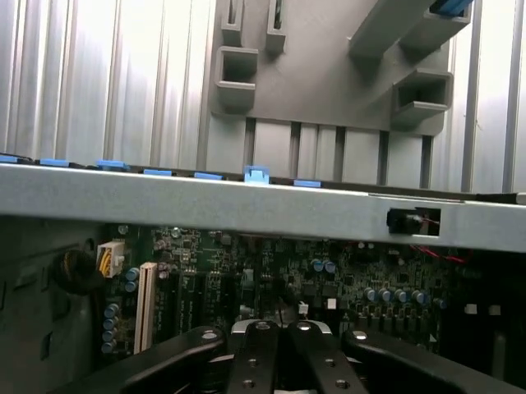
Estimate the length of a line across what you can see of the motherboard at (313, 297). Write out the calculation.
Real span ≈ 27.3 cm
Opposite edges: (105, 290), (445, 302)
Span in the image = √((445 − 105)² + (302 − 290)²) = 340 px
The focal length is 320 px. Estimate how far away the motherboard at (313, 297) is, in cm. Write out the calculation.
Distance = focal length × real span / span in the image = 320 × 27.3 / 340 = 25.7 cm
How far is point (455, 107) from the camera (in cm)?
29.4
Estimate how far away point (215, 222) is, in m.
0.109
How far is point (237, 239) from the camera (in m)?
0.261
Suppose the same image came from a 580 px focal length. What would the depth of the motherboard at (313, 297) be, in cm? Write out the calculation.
Distance = focal length × real span / span in the image = 580 × 27.3 / 340 = 46.6 cm
